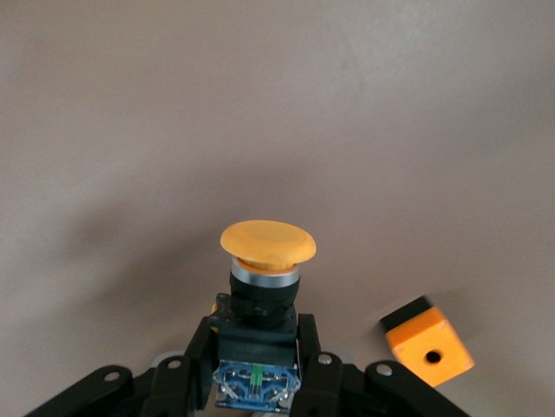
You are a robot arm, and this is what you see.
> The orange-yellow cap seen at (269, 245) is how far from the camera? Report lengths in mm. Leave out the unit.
140
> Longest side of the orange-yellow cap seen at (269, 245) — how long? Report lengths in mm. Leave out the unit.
40
